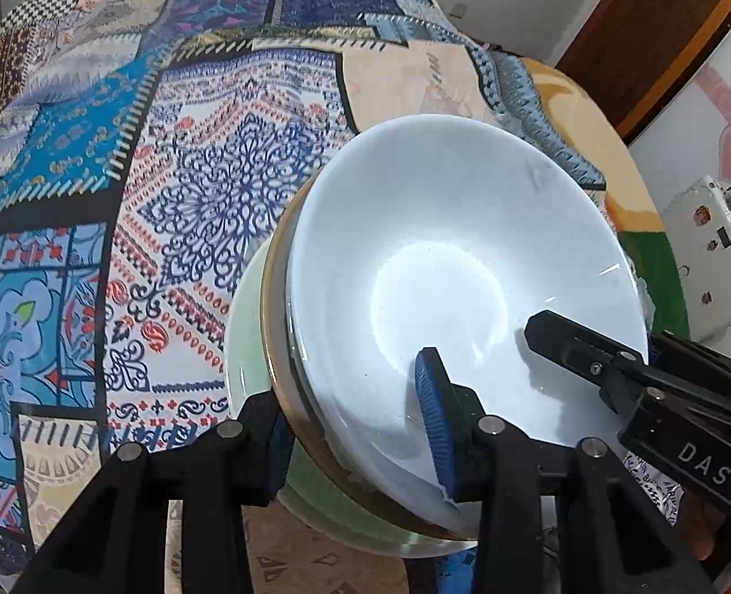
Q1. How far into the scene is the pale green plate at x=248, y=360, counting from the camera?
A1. 13.3 cm

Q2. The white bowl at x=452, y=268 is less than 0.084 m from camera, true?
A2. No

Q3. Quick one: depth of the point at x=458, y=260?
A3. 14.7 cm

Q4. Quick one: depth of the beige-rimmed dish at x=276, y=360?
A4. 9.0 cm

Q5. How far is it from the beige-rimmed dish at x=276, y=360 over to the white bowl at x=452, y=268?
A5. 8.7 cm

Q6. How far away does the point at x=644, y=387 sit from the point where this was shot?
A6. 8.6 cm

